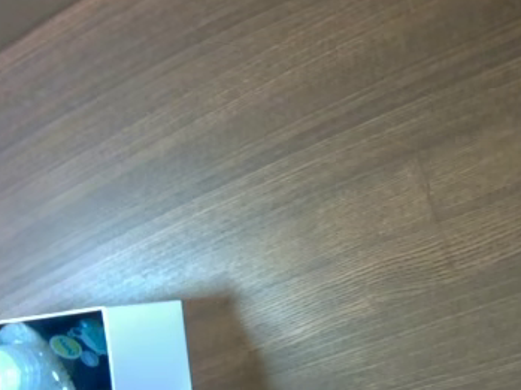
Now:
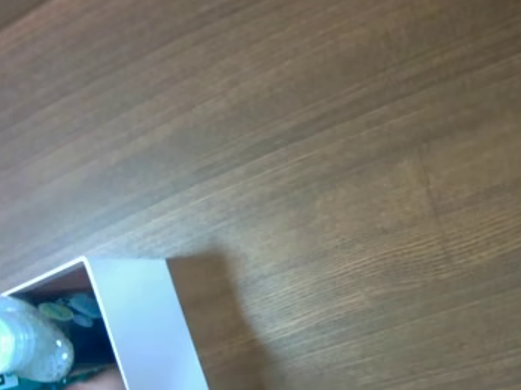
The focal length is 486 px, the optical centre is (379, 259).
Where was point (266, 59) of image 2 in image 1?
[265, 70]
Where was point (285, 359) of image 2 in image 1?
[290, 368]
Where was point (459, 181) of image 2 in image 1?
[459, 186]
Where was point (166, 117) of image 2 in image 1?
[168, 130]
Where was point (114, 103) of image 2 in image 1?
[116, 118]
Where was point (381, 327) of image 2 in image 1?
[385, 334]
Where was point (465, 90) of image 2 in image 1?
[463, 96]
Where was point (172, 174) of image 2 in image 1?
[175, 186]
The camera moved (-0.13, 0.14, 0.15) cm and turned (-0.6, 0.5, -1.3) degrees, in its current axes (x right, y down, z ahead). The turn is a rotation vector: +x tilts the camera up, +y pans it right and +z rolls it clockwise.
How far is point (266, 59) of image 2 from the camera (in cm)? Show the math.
Match in image 1: (265, 70)
Lens distortion: small
Corrected for the turn = (265, 70) rotated by (0.6, -0.5, 1.3) degrees = (264, 61)
Shift in x = 264 − 266 = -2 px, too small to triangulate
Estimated depth ≈ 42.2 cm
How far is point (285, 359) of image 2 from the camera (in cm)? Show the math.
Match in image 1: (290, 368)
Lens distortion: small
Corrected for the turn = (290, 368) rotated by (0.6, -0.5, 1.3) degrees = (283, 361)
Shift in x = 283 − 285 = -2 px, too small to triangulate
Estimated depth ≈ 41.1 cm
